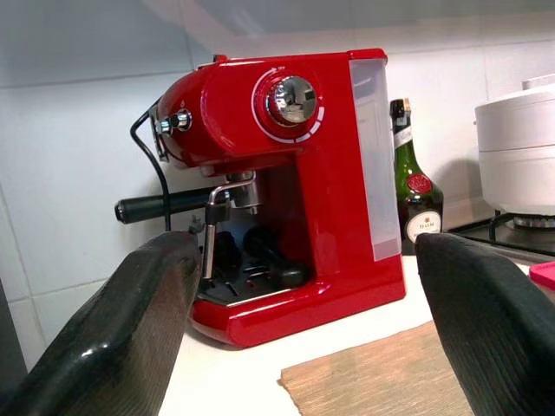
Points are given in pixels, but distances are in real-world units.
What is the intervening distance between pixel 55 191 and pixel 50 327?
18.7 cm

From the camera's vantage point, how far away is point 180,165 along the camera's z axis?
369mm

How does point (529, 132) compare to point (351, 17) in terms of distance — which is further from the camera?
point (351, 17)

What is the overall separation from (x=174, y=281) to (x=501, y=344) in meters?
0.065

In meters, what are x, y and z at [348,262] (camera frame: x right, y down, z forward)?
(0.070, 0.057, 0.367)

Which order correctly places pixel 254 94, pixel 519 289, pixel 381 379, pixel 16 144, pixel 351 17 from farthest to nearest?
pixel 351 17 → pixel 16 144 → pixel 254 94 → pixel 381 379 → pixel 519 289

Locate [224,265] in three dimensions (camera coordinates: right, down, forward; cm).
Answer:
(-7.8, 7.9, 48.0)

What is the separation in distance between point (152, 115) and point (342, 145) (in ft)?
0.666

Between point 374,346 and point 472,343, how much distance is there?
0.252 m

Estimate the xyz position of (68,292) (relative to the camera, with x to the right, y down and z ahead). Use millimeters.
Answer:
(-295, 117, 481)

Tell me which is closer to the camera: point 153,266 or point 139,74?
point 153,266

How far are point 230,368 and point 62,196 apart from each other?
1.121 ft

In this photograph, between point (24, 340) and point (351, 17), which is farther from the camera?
point (351, 17)

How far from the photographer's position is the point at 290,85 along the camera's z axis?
32.1cm

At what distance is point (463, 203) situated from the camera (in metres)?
0.670

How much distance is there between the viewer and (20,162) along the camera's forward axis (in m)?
0.457

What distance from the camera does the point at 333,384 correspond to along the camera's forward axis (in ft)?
0.849

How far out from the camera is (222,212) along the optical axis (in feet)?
1.130

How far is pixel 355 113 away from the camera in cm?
35.6

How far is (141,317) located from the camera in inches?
2.40

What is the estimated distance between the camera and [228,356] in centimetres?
32.7

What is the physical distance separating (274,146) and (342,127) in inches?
2.87

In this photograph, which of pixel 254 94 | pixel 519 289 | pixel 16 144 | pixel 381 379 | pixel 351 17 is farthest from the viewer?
pixel 351 17
